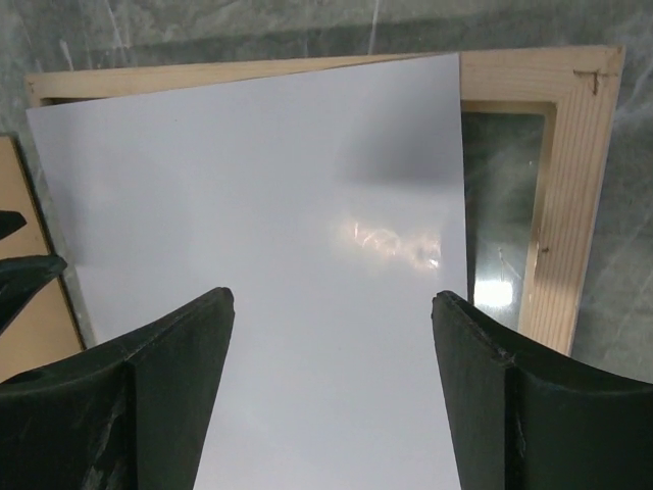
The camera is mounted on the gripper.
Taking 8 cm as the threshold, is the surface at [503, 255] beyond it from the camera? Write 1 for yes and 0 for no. 1
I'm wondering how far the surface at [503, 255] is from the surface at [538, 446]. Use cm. I get 11.9 cm.
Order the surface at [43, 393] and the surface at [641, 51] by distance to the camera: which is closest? The nearer one is the surface at [43, 393].
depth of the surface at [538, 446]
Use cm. 6.4 cm.
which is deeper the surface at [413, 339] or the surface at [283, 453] That's the surface at [283, 453].
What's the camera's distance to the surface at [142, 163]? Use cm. Looks like 26.8 cm.
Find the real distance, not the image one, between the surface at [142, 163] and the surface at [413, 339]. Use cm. I get 18.7 cm.
